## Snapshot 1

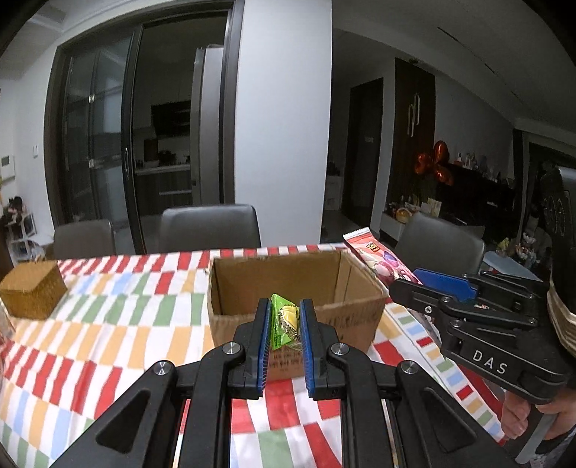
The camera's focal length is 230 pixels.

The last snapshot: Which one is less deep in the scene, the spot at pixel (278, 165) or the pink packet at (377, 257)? the pink packet at (377, 257)
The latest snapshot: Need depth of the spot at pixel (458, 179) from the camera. 7.7 feet
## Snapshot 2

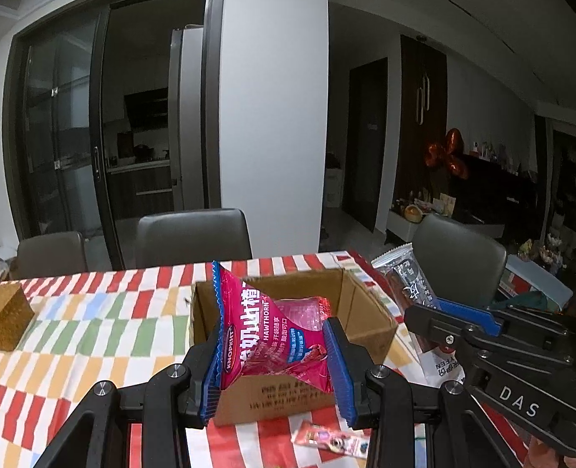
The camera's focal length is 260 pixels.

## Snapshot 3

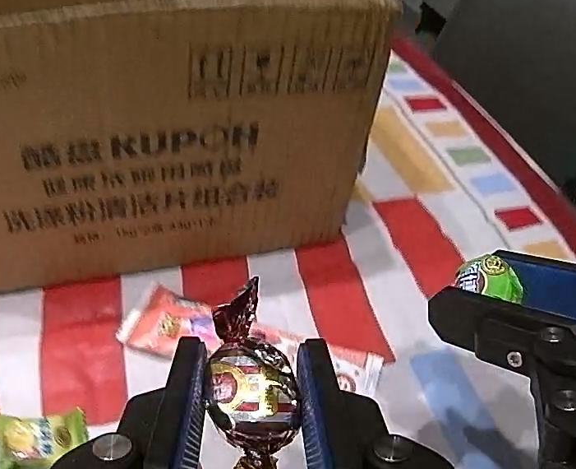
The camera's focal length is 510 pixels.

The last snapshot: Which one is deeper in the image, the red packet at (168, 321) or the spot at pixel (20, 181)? the red packet at (168, 321)
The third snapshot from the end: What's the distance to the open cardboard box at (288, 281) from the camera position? 1.3 feet
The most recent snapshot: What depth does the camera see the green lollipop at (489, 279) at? 0.5 feet
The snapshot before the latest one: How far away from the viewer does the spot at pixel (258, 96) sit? 4.0 feet
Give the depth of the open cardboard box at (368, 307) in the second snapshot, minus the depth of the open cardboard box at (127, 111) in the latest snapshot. 0.5 feet
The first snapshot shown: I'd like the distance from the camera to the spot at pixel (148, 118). 8.8 feet
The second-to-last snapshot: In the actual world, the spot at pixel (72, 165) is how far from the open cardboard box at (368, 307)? 5.8 feet
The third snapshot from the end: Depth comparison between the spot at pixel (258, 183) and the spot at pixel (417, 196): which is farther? the spot at pixel (417, 196)
